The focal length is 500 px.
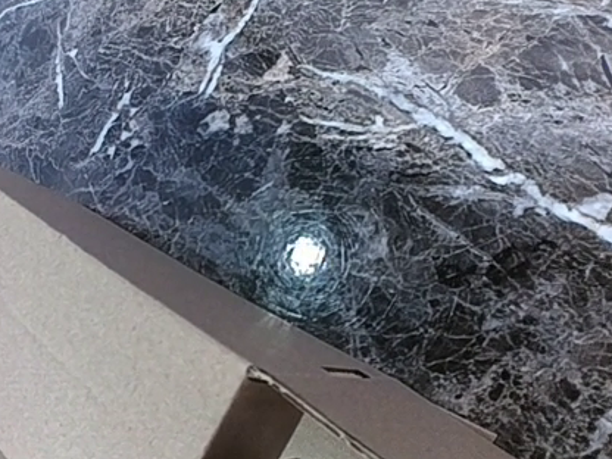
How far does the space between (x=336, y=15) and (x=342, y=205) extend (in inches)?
3.45

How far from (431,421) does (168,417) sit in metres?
0.070

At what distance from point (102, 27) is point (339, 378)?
0.879ft

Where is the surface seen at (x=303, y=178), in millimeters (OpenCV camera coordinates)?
(-1, -19, 190)

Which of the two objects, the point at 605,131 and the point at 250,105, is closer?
the point at 605,131

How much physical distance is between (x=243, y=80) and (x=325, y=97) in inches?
1.69

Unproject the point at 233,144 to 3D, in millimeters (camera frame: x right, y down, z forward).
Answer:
(-30, -36, 208)

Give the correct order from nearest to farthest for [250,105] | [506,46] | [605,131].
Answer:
[605,131]
[506,46]
[250,105]

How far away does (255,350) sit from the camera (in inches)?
3.61

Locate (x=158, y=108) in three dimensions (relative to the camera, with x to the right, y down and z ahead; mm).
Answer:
(-71, -60, 234)

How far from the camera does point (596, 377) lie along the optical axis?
0.130 metres

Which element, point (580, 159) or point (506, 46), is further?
point (506, 46)

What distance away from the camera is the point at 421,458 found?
0.083 m

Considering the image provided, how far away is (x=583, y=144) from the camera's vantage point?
0.492 feet

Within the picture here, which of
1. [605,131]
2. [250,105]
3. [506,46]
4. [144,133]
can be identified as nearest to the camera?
[605,131]

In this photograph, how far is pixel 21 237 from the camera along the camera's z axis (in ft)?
0.357

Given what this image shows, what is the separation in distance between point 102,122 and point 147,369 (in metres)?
0.202

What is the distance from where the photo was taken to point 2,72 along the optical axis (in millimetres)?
326

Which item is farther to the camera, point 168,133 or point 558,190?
point 168,133

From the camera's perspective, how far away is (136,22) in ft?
0.867

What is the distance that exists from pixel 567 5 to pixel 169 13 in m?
0.199

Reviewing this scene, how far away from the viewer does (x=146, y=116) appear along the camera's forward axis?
236mm

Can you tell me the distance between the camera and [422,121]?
0.176m
